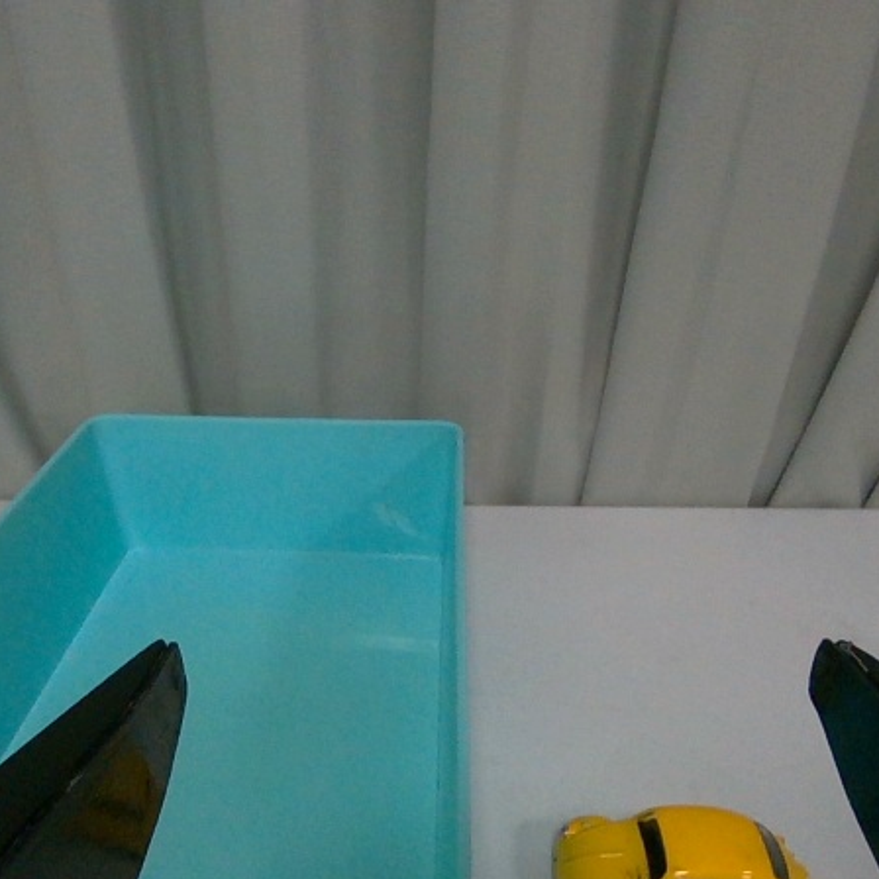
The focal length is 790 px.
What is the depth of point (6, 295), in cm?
51.1
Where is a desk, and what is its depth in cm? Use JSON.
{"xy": [732, 611], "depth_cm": 51.0}
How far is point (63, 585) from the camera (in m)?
0.460
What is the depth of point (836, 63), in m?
0.425
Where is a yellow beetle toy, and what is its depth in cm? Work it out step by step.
Location: (683, 876)
Edges: (554, 873), (807, 873)
Apparent span = 807 - 554 = 253 px
True span ≈ 10.3 cm
Depth = focal length · true span / apparent span = 790 · 10.3 / 253 = 32.2 cm
